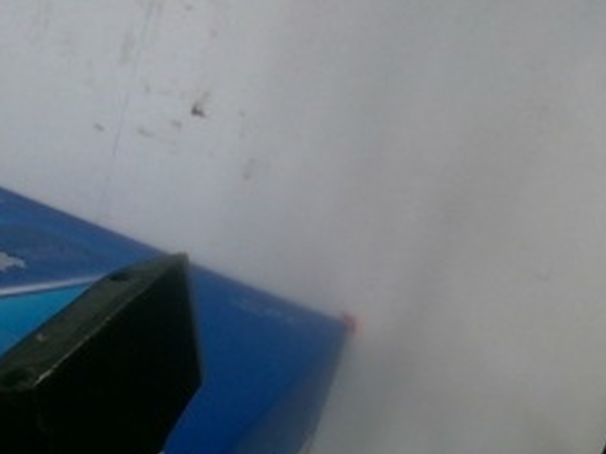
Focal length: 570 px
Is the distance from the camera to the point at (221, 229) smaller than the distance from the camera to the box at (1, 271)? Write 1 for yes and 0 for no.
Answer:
0
